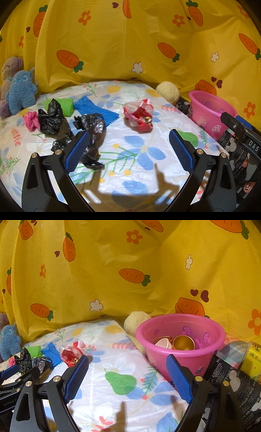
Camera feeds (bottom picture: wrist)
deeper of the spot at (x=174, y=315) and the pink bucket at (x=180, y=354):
The spot at (x=174, y=315)
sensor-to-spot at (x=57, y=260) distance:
333 millimetres
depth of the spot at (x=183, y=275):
406 millimetres
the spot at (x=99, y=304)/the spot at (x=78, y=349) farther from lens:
The spot at (x=99, y=304)
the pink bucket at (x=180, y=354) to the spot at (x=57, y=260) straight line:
552 millimetres
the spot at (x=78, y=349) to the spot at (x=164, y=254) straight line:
582 millimetres
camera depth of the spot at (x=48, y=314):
495 millimetres
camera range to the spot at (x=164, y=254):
471 millimetres
